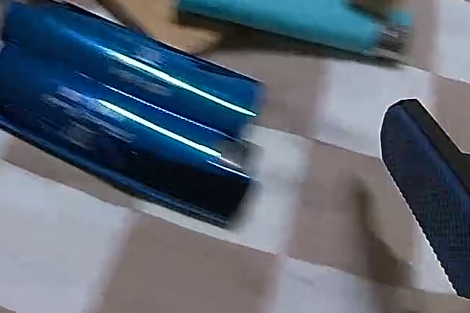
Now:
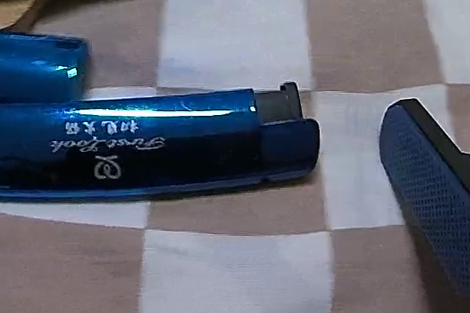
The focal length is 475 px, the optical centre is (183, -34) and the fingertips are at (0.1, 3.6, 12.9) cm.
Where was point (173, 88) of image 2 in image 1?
[325, 143]
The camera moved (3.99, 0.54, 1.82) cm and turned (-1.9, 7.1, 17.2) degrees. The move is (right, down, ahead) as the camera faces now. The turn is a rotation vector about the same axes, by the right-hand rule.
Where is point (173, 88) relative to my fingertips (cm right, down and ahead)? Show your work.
Match in image 1: (325, 143)
Lens distortion: too large to triangulate
Depth by eye ≈ 11.5 cm
Right of the camera = (x - centre x) · depth / focal length = (173 - 183) · 11.5 / 475 = -0.2 cm
Down from the camera = (y - centre y) · depth / focal length = (88 - (-34)) · 11.5 / 475 = 3.0 cm
From the fingertips = (right, down, depth) - fingertips = (-0.2, 3.0, 11.5) - (0.1, 3.6, 12.9) = (-0.3, -0.6, -1.4) cm
Between the fingers? yes
